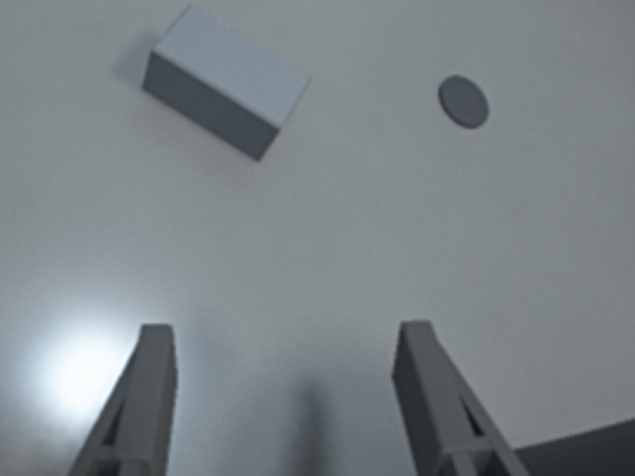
Determine whether the block at (223,83) is positioned farther from the camera than the coin at (462,102).
Answer:
nope
How far do you reckon the coin at (462,102) is from pixel (223,397) (metres)?
Answer:
0.132 meters
What's the distance from my viewpoint to pixel (132,289) (metres)?
Answer:
0.151 meters
Of pixel (223,397) and pixel (24,451), which sits deeper in the scene?
Answer:
pixel (223,397)
Let me know how far beyond pixel (55,374) pixel (406,263) sits along the viewing direction. In metres, please.
Answer:
0.047 meters
i need the depth for pixel (230,174)
In metres, please.
Answer:
0.172 meters
So how far away from us is pixel (593,216) in this picture (metres)?
Answer:
0.225 meters
